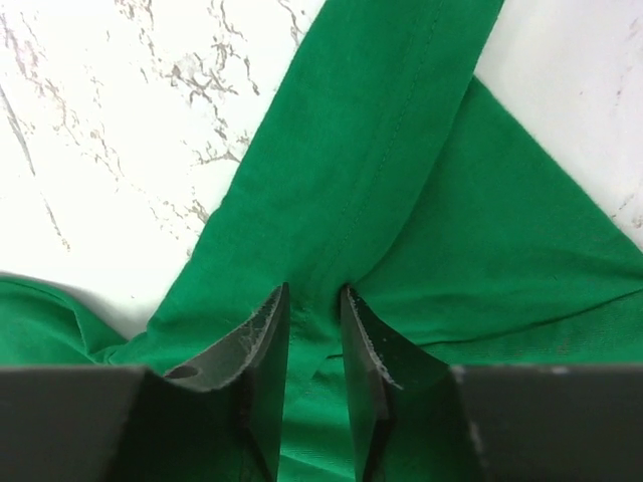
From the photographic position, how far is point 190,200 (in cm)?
15.4

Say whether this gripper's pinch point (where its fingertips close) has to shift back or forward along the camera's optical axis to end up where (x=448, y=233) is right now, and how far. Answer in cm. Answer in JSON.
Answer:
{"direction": "back", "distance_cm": 2.0}

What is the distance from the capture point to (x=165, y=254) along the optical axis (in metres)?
0.166

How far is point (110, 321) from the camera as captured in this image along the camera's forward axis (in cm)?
18.9

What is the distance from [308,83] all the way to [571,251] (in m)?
0.098

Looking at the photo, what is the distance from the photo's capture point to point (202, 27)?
0.130 metres

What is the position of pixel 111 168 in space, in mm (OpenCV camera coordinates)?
(-84, -30, 158)

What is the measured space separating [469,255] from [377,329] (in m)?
0.048

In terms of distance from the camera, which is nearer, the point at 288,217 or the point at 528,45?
the point at 528,45

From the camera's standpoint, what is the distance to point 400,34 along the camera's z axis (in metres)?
0.115

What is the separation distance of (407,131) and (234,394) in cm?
9.4

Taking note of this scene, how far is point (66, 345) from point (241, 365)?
164 millimetres

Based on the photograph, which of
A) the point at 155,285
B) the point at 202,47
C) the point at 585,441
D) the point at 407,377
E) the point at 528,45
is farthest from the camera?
the point at 155,285

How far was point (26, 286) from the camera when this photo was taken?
192 millimetres

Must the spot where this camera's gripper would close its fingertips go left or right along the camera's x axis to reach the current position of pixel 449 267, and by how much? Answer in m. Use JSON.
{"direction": "right", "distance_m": 0.046}

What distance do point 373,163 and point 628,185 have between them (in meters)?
0.077

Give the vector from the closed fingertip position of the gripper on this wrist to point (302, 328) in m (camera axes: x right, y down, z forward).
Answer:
(-0.005, 0.013, 0.005)

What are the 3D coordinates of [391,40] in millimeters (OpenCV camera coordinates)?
(21, -60, 116)

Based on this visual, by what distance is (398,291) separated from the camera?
139mm

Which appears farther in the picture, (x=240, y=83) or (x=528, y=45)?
(x=240, y=83)

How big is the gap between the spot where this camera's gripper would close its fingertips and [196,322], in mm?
57

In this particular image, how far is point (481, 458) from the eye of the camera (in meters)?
0.031

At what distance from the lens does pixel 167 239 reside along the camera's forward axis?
16.3cm

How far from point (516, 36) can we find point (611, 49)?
0.025 m

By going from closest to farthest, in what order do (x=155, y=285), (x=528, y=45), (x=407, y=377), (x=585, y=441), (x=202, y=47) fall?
(x=585, y=441), (x=407, y=377), (x=528, y=45), (x=202, y=47), (x=155, y=285)

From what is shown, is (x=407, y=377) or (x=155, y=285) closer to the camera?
(x=407, y=377)

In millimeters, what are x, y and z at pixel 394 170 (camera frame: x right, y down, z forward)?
(24, -23, 125)
